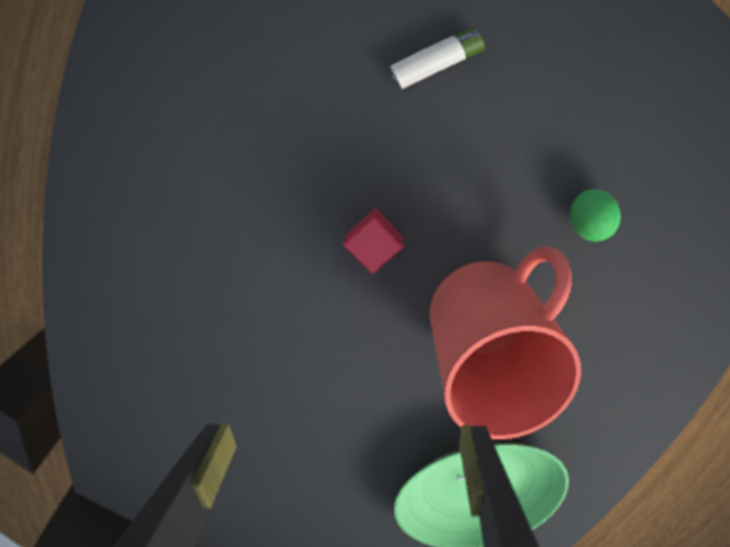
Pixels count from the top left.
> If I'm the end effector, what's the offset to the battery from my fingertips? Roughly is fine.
Move the gripper 0.04 m right, 0.13 m up and 0.20 m forward.
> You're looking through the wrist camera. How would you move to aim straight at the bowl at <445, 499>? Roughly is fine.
0.07 m right and 0.31 m down in the gripper frame.
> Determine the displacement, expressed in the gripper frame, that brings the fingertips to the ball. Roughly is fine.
You'd move 0.16 m right, 0.02 m up and 0.18 m forward.
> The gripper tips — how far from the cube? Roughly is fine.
Roughly 0.19 m.
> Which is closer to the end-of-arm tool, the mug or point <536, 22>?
Nearer: the mug
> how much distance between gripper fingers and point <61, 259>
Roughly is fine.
That's about 0.38 m.
